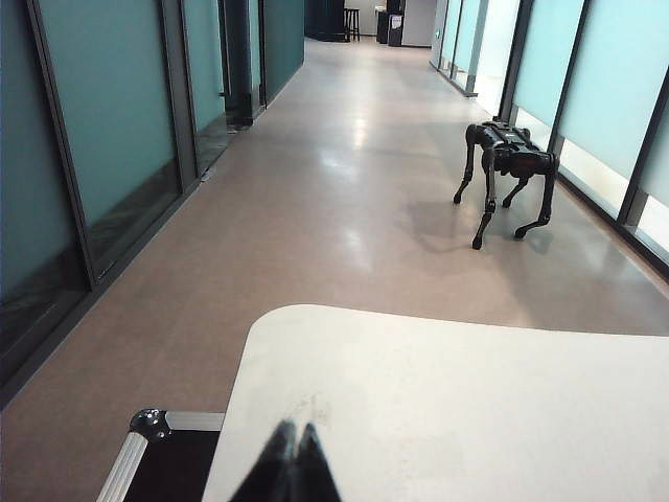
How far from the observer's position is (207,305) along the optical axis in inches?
68.26

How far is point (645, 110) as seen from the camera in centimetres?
232.7

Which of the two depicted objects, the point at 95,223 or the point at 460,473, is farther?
the point at 95,223

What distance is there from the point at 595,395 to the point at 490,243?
80.02 inches

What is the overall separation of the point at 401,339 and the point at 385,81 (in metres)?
6.140

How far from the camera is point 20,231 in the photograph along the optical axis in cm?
134.7

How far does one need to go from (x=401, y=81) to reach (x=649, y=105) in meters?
4.186

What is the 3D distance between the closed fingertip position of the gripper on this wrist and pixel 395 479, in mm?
207

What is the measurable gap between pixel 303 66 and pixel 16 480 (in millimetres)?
6238

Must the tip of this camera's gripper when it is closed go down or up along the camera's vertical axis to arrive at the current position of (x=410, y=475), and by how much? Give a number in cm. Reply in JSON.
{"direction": "down", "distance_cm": 9.3}

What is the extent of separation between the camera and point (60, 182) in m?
1.507

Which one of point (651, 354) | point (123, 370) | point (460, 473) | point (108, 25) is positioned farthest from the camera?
point (108, 25)

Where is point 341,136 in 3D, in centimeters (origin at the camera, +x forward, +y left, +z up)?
(395.4, 1.8, 96.7)

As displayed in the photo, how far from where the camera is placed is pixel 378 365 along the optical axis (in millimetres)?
361

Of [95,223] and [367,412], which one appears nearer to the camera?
[367,412]

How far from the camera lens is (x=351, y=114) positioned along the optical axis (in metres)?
4.695

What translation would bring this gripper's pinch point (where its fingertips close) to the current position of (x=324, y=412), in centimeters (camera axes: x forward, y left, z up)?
(22.3, 0.3, -6.9)

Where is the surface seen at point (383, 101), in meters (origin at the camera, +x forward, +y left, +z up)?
(5.182, -0.433, 1.641)

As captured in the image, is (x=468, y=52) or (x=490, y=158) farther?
(x=468, y=52)

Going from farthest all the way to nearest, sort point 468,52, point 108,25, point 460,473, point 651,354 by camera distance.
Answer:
1. point 468,52
2. point 108,25
3. point 651,354
4. point 460,473

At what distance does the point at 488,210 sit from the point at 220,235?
1262 millimetres

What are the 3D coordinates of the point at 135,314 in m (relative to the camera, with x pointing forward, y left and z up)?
(1.664, 0.726, -0.216)

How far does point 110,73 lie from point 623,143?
245.0 centimetres

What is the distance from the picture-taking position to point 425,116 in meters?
4.808

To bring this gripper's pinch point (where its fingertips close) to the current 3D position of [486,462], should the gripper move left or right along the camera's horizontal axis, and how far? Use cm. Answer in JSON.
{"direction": "right", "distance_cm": 9.6}

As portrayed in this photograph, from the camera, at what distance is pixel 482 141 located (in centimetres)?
239.4

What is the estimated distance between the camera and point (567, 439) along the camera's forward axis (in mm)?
309
